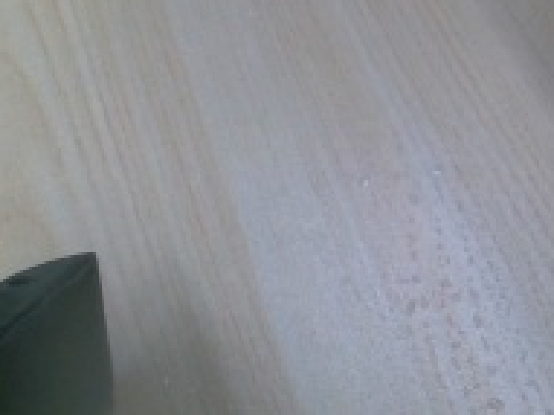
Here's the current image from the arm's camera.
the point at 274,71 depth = 12.9 cm.
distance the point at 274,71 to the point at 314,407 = 6.8 cm.
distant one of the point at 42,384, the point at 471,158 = The point at 471,158.
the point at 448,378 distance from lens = 9.4 cm.
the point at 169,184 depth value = 11.8 cm.
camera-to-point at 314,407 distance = 9.5 cm.
